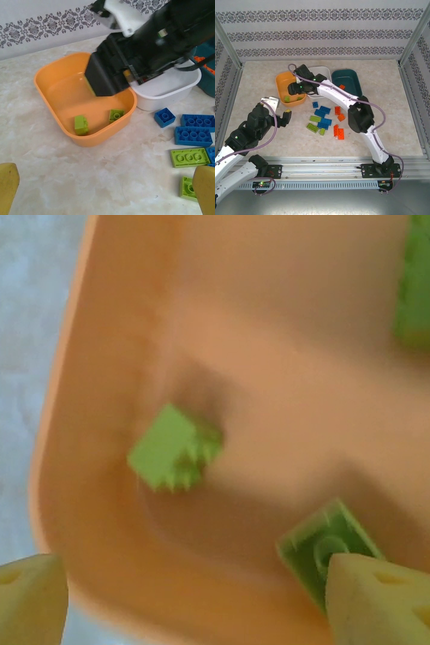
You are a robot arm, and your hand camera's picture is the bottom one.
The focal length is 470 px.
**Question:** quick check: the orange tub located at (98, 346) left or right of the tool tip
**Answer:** Left

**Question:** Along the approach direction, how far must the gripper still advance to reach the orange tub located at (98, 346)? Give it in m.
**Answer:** Roughly 0.126 m

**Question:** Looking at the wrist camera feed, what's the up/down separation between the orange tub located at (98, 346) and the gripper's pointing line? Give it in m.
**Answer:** 0.004 m up

